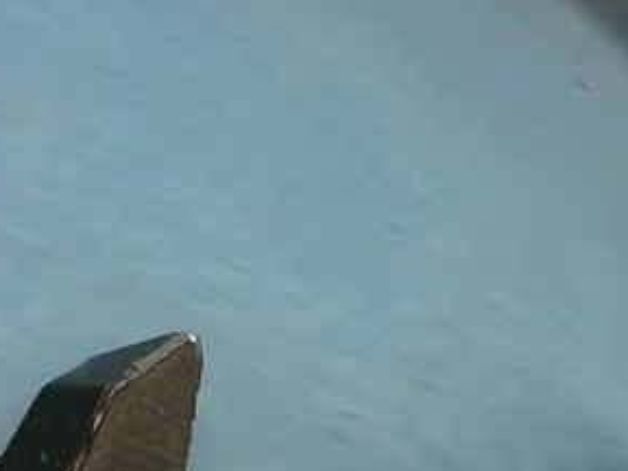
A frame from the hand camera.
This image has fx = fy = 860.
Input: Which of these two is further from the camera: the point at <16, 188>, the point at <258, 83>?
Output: point at <258, 83>
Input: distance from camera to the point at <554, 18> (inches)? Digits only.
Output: 16.7
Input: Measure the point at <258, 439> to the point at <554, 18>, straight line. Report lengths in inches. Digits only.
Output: 13.4
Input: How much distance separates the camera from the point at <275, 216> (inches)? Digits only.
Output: 7.5
